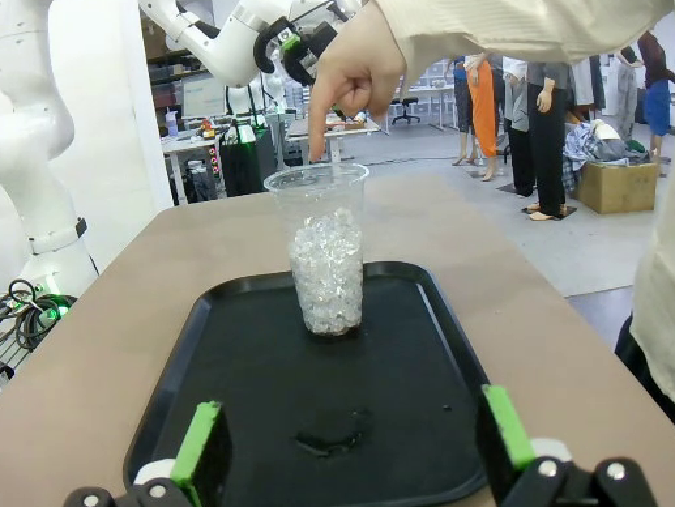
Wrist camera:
<question>Could you estimate how far pixel (x=128, y=231) is from the camera?
A: 317.7 cm
B: 190.3 cm</question>
<answer>B</answer>
<question>Measure how much further back pixel (x=568, y=173) is relative to the black tray at (x=422, y=451).
A: 320.7 cm
B: 652.7 cm</question>
<answer>A</answer>
<question>In terms of depth, which comes first from the camera: pixel (x=97, y=336) or pixel (x=524, y=376)?
A: pixel (x=97, y=336)
B: pixel (x=524, y=376)</question>
<answer>B</answer>
<question>Of pixel (x=452, y=463) and pixel (x=81, y=397), which one is farther from the camera?
A: pixel (x=81, y=397)
B: pixel (x=452, y=463)</question>
<answer>A</answer>
<question>Please report the distance between the lens and pixel (x=605, y=455).
A: 48.8 cm
B: 24.4 cm</question>
<answer>B</answer>
<question>Report the point-to-point distance between the black tray at (x=422, y=451) and pixel (x=605, y=455).
A: 5.8 cm
B: 11.8 cm</question>
<answer>B</answer>
<question>Next, the distance between pixel (x=524, y=376) and pixel (x=97, y=336).
A: 42.9 cm
B: 20.8 cm</question>
<answer>A</answer>
<question>How far would I have to move to get from pixel (x=452, y=463) to pixel (x=81, y=397) in a straight line?
A: 31.5 cm
B: 46.7 cm
C: 102.3 cm
D: 69.1 cm</question>
<answer>A</answer>
